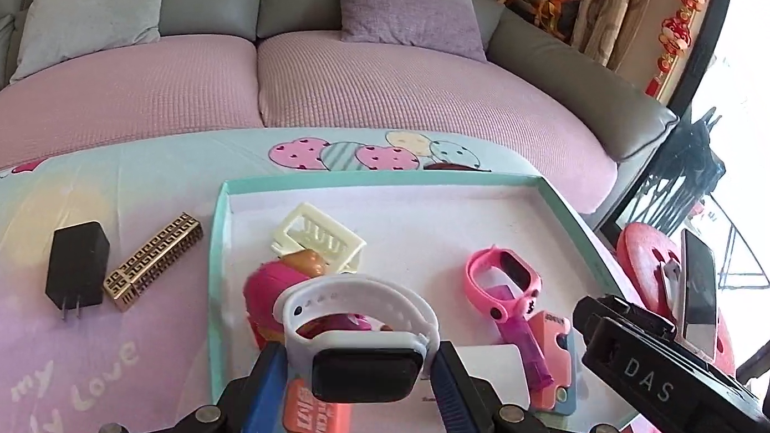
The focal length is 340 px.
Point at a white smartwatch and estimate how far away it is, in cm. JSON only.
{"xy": [346, 365], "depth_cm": 10.4}
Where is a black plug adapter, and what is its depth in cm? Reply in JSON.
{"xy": [78, 258], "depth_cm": 16.6}
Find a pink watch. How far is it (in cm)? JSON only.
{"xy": [490, 258], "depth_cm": 23.5}
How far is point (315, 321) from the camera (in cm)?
13.6
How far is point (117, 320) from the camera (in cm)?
17.3
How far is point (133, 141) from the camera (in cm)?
29.0
